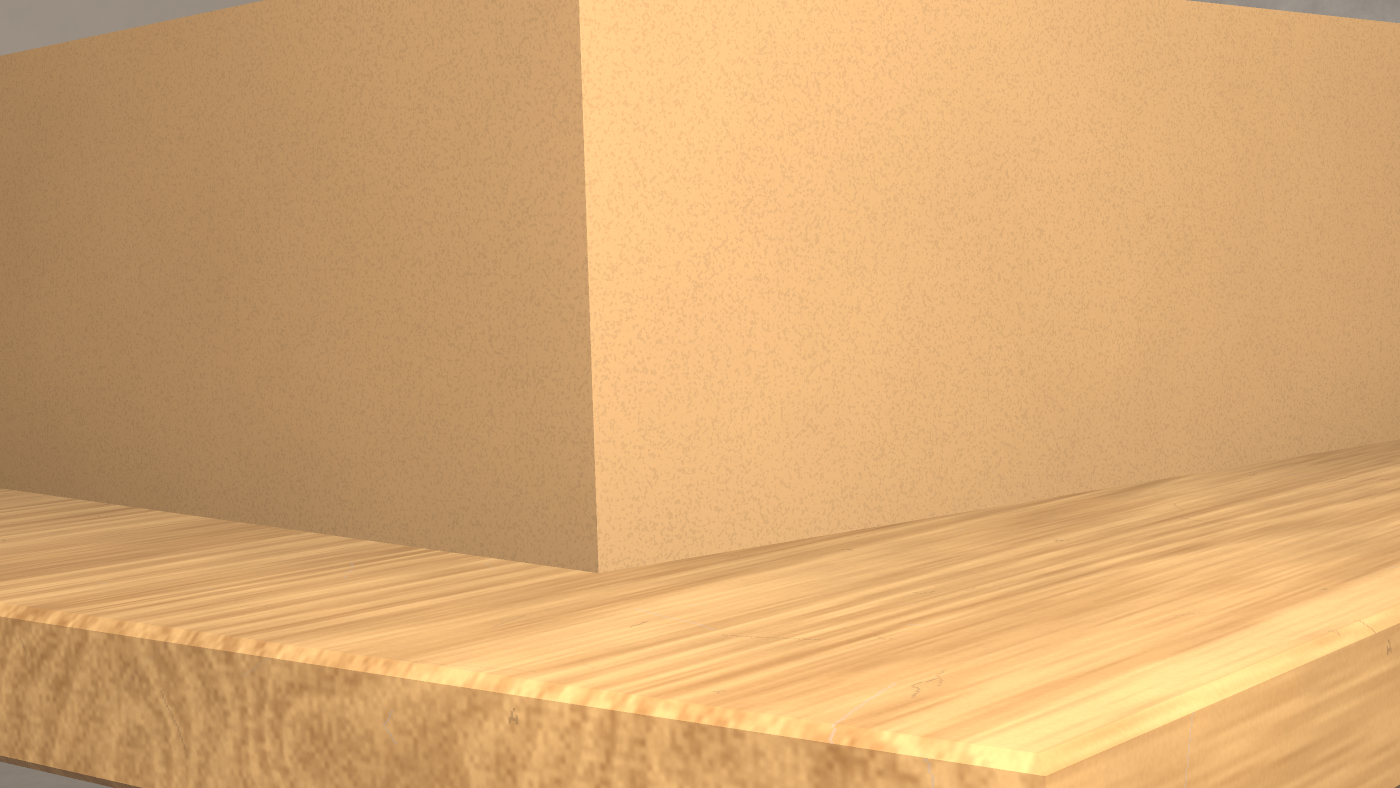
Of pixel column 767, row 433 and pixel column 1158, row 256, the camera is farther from pixel column 1158, row 256.
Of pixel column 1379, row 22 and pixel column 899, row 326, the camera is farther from pixel column 1379, row 22.
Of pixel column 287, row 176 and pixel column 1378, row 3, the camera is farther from pixel column 1378, row 3.
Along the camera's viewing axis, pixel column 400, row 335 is 43 centimetres out.
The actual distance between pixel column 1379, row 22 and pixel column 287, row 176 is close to 32 centimetres.
